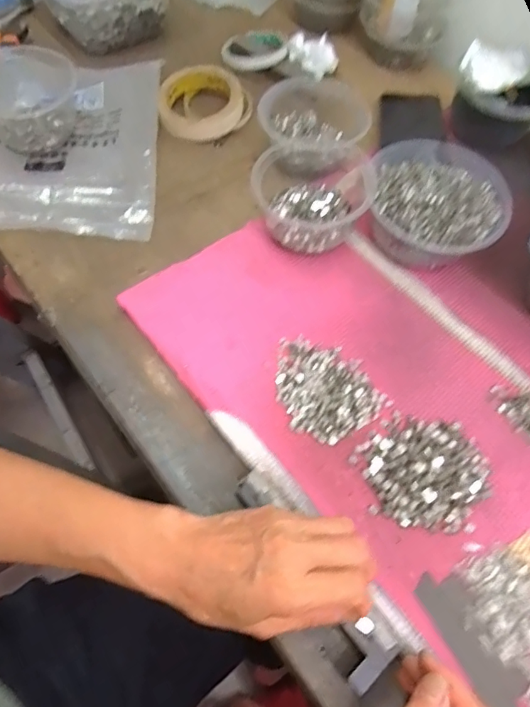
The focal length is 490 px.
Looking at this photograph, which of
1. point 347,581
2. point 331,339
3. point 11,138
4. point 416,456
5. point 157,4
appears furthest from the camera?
point 157,4

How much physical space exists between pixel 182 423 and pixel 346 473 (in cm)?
14.0

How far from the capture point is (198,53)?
66.4cm

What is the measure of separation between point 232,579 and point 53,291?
0.315 metres

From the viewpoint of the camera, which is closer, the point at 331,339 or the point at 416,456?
the point at 416,456

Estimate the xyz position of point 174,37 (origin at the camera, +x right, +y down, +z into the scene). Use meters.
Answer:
(-0.123, -0.431, 0.668)

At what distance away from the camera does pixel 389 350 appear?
439 mm

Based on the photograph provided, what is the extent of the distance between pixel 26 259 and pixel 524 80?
1.789 feet

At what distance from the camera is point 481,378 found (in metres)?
0.431

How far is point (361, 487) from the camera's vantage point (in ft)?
1.246

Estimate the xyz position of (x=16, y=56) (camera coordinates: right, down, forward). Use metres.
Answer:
(-0.278, -0.332, 0.548)

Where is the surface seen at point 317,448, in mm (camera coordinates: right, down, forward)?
(42, 76, 393)

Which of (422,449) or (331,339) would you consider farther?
(331,339)

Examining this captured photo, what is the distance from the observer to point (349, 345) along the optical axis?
0.436m

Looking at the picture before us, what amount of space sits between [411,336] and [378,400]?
0.075 metres

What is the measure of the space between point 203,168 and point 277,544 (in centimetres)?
41.8

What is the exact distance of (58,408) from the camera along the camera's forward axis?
97.9 cm

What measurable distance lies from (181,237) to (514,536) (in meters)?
0.394

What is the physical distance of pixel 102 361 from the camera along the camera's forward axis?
0.430m

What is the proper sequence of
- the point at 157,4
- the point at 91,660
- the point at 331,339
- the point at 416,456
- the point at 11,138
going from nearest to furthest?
the point at 416,456, the point at 331,339, the point at 91,660, the point at 11,138, the point at 157,4

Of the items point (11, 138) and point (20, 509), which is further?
point (11, 138)

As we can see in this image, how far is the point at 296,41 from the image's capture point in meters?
0.612

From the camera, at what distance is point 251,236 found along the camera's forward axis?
487mm
